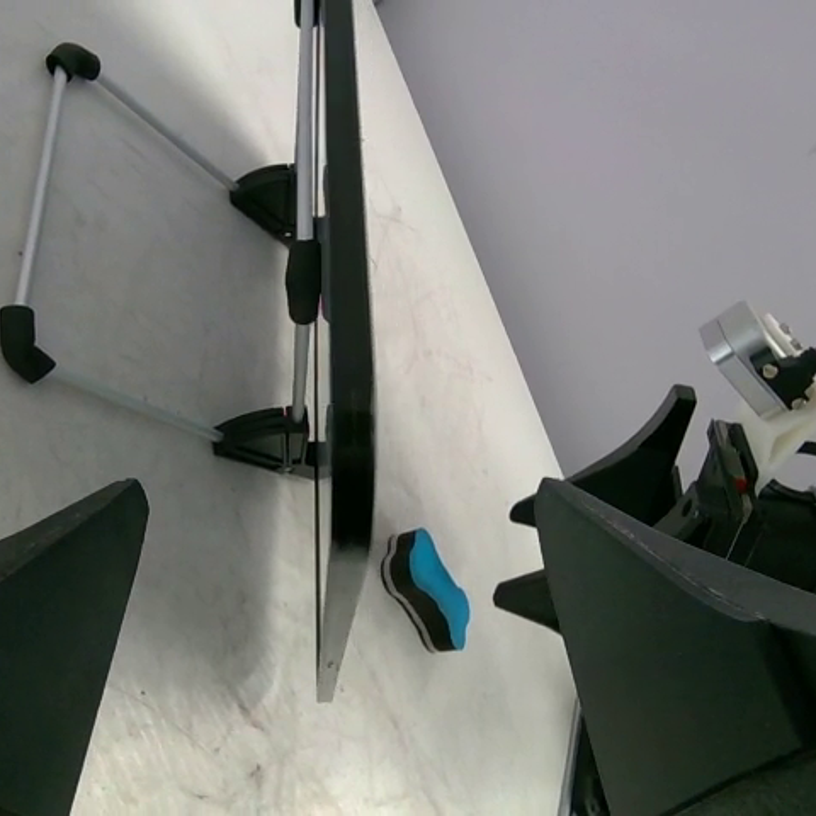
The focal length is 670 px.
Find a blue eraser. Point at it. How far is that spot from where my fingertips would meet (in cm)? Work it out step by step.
Where the fingertips would meet: at (340, 495), depth ≈ 14.9 cm
Blue eraser: at (419, 582), depth ≈ 35.8 cm
Ahead = object depth − fingertip depth = 35.8 − 14.9 = 20.9 cm
Right of the fingertips ≈ 4.0 cm
Down from the fingertips ≈ 7.0 cm
Total distance = √(ahead² + right² + down²) = √(20.9² + 4.0² + 7.0²) = 22.4 cm
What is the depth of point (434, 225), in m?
0.665
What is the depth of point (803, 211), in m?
0.665
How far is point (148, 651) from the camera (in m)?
0.223
